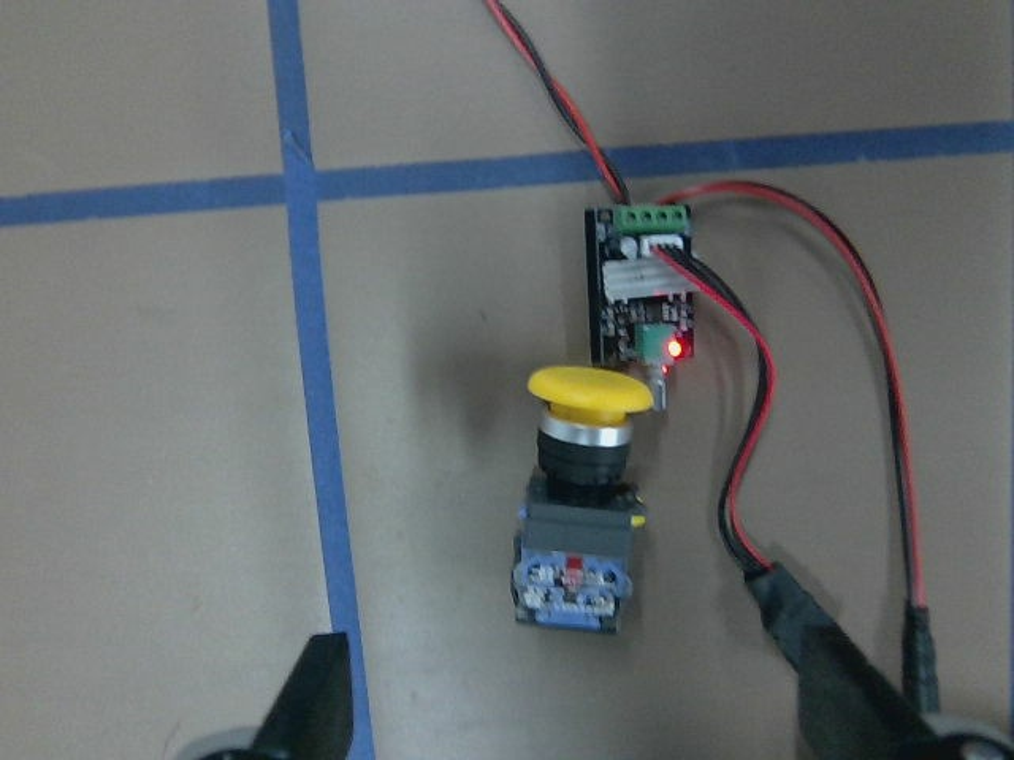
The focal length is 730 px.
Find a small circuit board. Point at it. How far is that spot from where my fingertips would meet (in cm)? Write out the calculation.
Where the fingertips would meet: pixel (568, 646), depth ~ 16.0 cm
Small circuit board: pixel (639, 300), depth ~ 23.9 cm
Forward = object depth - fingertip depth = 23.9 - 16.0 = 7.9 cm
Right of the fingertips ~ 2.9 cm
Down from the fingertips ~ -8.4 cm
Distance = sqrt(forward**2 + right**2 + down**2) = sqrt(7.9**2 + 2.9**2 + (-8.4)**2) = 11.9 cm
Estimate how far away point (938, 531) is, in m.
0.254
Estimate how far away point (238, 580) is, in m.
0.258
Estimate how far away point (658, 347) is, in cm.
23.3
